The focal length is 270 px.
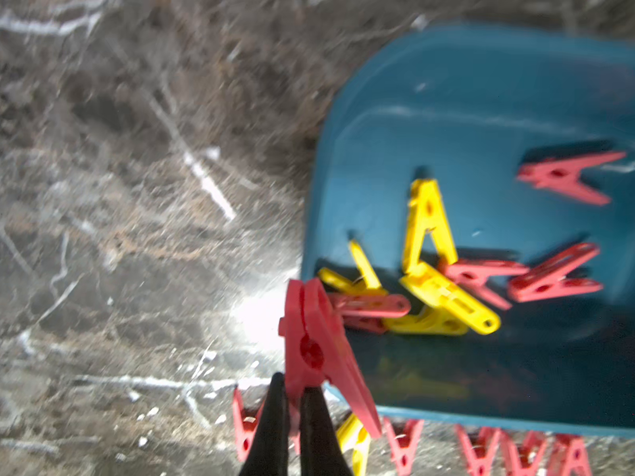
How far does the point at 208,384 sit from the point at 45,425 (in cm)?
14.0

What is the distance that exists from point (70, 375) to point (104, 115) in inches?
7.32

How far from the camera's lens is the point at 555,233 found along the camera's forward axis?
0.655 ft

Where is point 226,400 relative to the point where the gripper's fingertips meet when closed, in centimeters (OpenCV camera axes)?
(-6.3, 7.3, 11.3)

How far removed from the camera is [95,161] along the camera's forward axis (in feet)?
0.511

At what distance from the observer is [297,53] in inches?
6.13

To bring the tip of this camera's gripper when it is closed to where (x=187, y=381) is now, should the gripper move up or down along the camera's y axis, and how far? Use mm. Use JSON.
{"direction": "down", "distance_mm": 57}

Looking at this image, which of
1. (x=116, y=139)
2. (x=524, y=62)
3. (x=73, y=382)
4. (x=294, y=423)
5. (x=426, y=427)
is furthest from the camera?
(x=426, y=427)

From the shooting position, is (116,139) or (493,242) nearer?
(116,139)

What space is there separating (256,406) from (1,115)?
0.256 m

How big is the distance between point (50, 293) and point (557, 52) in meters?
0.307

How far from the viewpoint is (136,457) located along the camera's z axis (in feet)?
0.702

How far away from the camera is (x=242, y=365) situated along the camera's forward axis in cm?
20.3

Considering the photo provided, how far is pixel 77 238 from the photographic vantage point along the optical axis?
0.544 feet

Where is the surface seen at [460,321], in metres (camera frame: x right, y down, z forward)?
(0.096, 0.053, 0.195)

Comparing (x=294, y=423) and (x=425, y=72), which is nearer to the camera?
(x=294, y=423)

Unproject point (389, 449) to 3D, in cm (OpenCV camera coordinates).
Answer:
(6.0, 16.8, 23.9)

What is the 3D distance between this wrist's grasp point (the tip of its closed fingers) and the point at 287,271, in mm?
97

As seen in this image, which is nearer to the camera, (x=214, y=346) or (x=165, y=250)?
(x=165, y=250)

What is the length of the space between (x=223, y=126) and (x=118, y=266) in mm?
117

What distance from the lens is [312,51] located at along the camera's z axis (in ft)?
0.513

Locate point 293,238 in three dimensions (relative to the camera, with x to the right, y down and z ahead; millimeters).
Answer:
(-17, 0, 183)

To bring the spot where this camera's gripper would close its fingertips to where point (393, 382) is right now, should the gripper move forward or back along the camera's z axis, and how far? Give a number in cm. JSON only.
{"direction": "forward", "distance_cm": 6.0}

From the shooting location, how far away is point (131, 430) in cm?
20.7

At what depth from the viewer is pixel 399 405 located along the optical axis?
0.144m

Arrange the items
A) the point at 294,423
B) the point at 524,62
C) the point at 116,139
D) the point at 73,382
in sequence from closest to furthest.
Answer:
the point at 294,423, the point at 524,62, the point at 116,139, the point at 73,382

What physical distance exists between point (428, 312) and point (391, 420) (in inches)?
3.96
